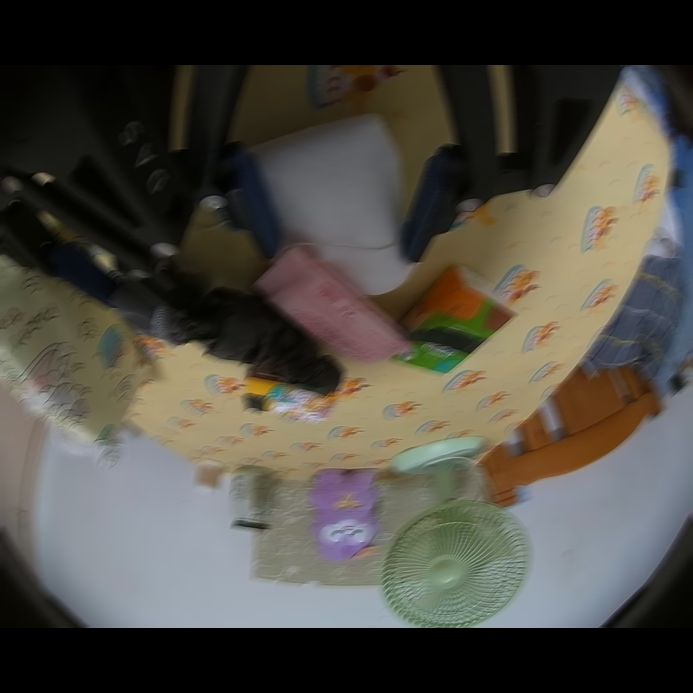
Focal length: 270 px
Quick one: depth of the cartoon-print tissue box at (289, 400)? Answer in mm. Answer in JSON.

{"estimate_mm": 203}

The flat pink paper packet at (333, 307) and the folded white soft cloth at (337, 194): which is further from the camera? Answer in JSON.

{"estimate": "flat pink paper packet"}

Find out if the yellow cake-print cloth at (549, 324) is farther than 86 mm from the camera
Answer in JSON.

{"estimate": true}

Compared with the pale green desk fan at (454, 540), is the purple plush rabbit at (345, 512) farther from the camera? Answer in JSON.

{"estimate": true}

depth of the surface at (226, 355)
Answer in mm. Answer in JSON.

{"estimate_mm": 137}

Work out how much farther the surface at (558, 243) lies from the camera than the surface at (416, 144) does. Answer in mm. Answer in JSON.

{"estimate_mm": 32}

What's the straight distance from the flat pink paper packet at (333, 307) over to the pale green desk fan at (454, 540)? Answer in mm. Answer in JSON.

{"estimate_mm": 346}

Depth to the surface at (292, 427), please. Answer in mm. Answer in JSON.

{"estimate_mm": 311}

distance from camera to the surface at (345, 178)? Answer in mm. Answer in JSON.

{"estimate_mm": 85}

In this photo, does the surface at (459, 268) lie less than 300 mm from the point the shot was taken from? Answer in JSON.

{"estimate": true}

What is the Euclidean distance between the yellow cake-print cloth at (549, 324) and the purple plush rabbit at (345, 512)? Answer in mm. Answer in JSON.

{"estimate_mm": 468}

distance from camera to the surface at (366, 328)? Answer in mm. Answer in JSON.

{"estimate_mm": 147}

